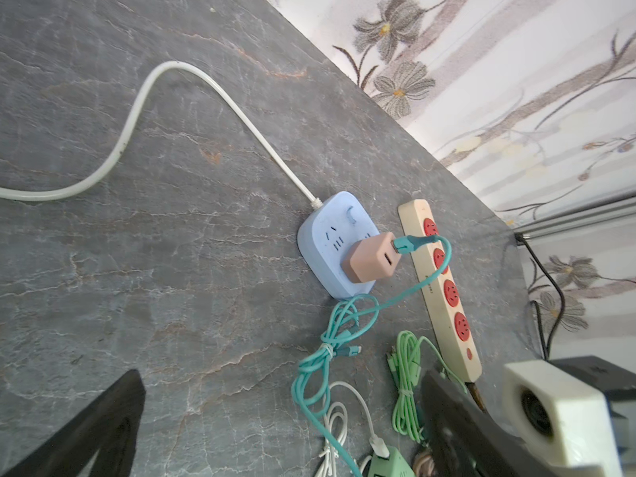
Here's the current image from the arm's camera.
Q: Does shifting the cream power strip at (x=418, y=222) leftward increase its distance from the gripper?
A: No.
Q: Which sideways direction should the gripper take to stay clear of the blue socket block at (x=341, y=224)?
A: Left.
